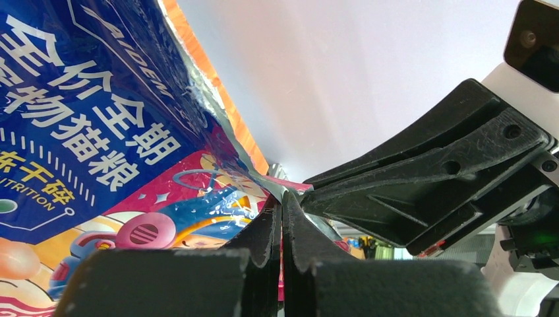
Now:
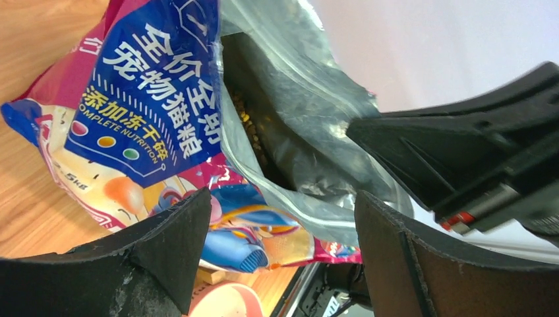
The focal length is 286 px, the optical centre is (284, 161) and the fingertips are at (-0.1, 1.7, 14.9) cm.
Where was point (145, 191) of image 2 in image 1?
[38, 247]
